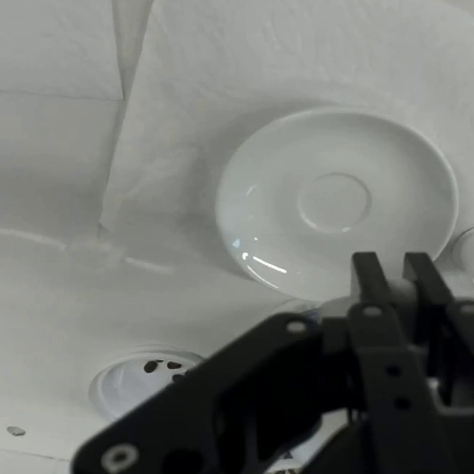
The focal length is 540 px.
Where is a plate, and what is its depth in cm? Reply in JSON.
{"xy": [335, 150], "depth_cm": 26.4}
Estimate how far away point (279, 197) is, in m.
0.28
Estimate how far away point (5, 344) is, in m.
0.37
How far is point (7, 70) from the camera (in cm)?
24.8
